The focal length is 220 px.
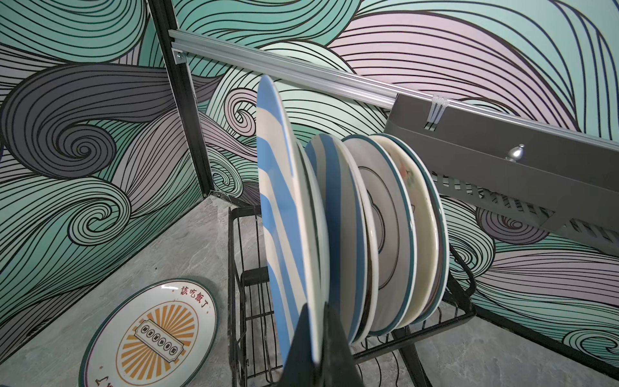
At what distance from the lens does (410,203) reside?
0.180 meters

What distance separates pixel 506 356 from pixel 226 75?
31.86 inches

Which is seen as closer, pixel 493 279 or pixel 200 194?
pixel 493 279

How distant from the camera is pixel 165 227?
0.623 meters

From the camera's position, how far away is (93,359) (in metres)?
0.352

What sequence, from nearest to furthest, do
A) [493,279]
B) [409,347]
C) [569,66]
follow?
[569,66], [409,347], [493,279]

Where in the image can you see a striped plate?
(278, 218)

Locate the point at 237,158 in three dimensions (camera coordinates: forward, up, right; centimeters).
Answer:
(60.6, 8.3, -22.4)

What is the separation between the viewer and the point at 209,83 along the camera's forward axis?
50.5 cm

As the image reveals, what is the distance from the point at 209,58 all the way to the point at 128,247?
0.470 meters

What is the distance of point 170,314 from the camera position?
0.422 meters

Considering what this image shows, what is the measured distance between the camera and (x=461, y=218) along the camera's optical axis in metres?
0.450

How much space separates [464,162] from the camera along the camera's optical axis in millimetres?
233

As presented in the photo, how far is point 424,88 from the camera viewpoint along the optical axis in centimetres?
34.9

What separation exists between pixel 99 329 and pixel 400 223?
0.529m

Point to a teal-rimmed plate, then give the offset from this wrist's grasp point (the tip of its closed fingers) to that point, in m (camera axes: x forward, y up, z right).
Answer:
(385, 218), offset (0.100, 0.028, 0.061)

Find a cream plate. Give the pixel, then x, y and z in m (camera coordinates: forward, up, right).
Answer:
[418,214], at (0.175, -0.018, 0.080)

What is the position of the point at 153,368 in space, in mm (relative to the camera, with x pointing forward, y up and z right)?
(363, -278, -276)

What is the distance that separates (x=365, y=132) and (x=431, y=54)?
153 mm

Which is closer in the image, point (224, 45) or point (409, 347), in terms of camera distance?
point (409, 347)
